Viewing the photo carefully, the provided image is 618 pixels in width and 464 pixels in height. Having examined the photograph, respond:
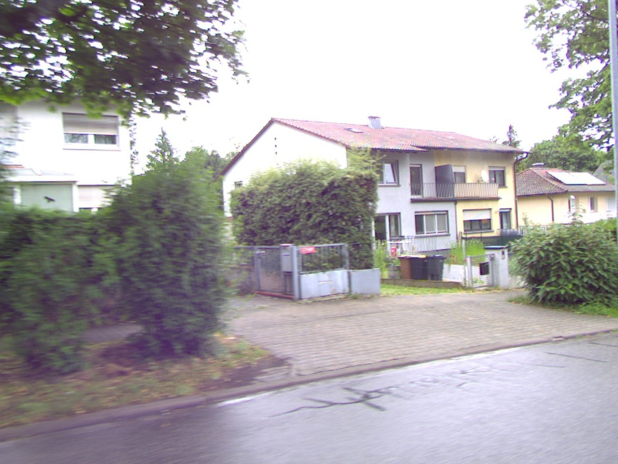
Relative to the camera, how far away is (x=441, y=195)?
32.2m

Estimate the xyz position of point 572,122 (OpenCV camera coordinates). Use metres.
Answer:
(9.14, -3.70, 19.32)

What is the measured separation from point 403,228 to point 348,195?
18.8 metres

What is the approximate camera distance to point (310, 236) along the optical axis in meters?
12.9

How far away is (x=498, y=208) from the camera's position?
128 ft

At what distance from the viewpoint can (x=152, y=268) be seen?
5765 millimetres

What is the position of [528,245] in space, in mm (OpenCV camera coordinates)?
(4782, 286, 12041)

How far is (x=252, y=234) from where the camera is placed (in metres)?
15.1

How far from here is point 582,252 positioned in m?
11.8

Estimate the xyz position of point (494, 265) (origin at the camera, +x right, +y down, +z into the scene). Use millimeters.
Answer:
(5271, 912, 15589)

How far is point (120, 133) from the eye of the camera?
18519mm

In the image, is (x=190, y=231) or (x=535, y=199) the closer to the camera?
(x=190, y=231)

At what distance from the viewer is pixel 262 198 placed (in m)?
14.3

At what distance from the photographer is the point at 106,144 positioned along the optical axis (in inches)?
713

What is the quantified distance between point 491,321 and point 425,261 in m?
6.69

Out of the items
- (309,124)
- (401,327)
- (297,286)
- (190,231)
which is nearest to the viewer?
(190,231)

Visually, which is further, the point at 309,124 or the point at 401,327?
the point at 309,124

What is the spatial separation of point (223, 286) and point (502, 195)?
116 ft

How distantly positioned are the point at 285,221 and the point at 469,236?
1707cm

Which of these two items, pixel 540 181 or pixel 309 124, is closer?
pixel 309 124

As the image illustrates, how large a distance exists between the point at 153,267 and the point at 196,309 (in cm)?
69

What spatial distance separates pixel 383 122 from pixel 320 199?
2697cm

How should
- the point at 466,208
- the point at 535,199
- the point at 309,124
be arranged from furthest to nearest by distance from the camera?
the point at 535,199
the point at 466,208
the point at 309,124
